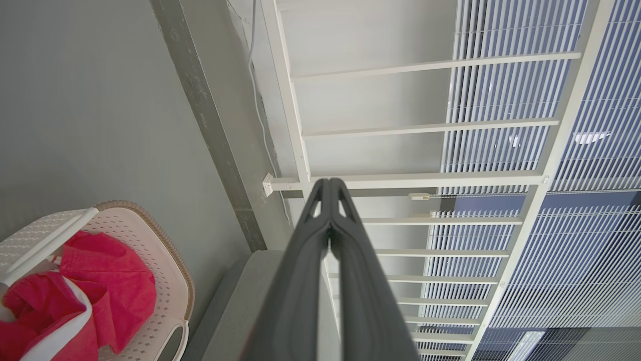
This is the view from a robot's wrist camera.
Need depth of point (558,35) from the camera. Its depth is about 65.4 cm.
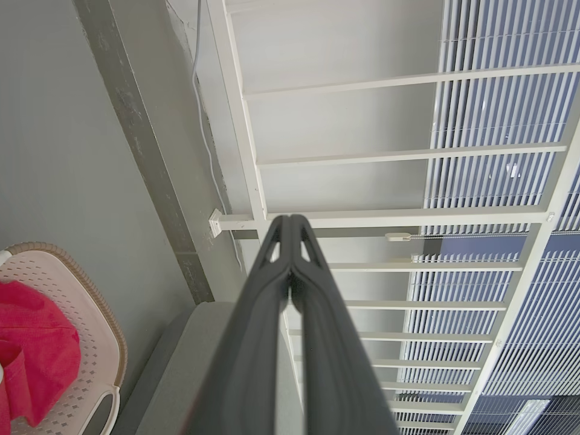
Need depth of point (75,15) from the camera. Its depth is about 52.7 cm.
